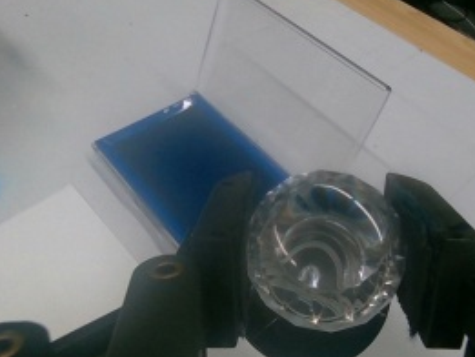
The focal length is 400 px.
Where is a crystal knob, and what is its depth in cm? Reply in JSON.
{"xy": [323, 259], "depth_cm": 8.9}
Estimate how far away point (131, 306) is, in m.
0.06
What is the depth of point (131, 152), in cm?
26.3
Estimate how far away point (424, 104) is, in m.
0.34
